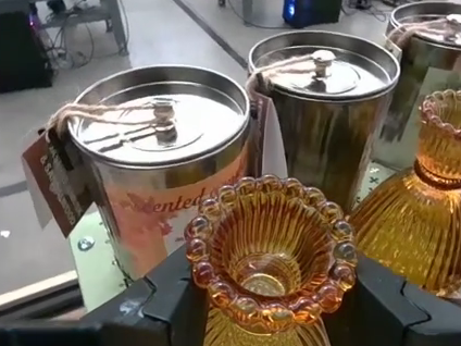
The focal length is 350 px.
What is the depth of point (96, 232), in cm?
22.2
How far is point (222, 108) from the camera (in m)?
0.157
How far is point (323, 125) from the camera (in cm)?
16.5
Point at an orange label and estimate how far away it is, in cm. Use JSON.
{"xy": [153, 212], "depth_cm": 13.9}
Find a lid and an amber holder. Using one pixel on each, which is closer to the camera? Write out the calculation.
Lid: at (177, 115), depth ≈ 15.4 cm
Amber holder: at (322, 256), depth ≈ 9.0 cm
Comparison: 9.0 < 15.4
Closer: amber holder
